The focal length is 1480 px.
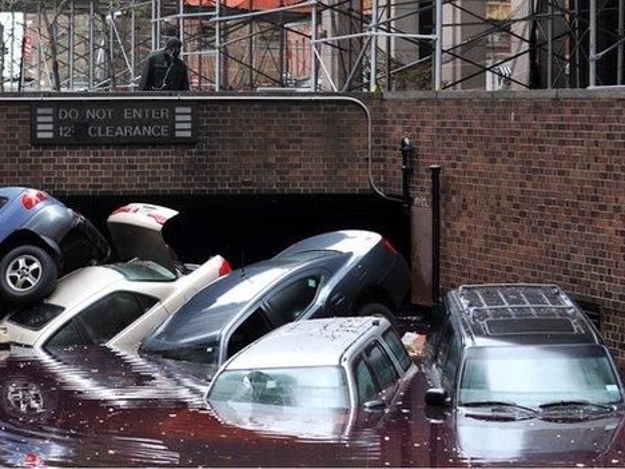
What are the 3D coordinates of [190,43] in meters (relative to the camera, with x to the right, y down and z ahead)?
(-2.86, -4.47, 34.56)

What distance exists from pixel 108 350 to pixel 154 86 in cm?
612

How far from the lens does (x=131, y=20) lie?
118 feet

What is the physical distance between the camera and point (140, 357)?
43.6ft

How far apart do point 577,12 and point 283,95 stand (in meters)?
4.76

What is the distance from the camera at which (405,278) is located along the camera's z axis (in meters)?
14.3

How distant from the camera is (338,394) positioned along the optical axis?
10.2 m

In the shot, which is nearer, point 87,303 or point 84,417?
point 84,417

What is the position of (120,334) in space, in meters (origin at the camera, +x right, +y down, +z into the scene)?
(-1.83, 0.95, 14.06)

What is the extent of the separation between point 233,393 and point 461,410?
1630 millimetres

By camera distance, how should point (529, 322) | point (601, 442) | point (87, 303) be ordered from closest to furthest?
point (601, 442) → point (529, 322) → point (87, 303)

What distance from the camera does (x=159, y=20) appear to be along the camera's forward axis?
29148 millimetres

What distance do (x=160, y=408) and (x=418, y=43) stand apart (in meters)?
14.1

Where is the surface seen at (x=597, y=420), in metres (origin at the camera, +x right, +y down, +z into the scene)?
(1.91, 1.25, 9.99)

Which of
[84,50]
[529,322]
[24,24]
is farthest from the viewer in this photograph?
[84,50]

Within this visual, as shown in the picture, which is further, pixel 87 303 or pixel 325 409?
pixel 87 303

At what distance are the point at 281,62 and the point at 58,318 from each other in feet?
48.3

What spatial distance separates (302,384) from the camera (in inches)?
407

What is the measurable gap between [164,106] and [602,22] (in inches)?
257

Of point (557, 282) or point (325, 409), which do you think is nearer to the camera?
point (325, 409)

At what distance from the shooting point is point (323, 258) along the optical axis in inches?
543

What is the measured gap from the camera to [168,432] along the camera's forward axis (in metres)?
9.92

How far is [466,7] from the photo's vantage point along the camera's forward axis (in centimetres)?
2654
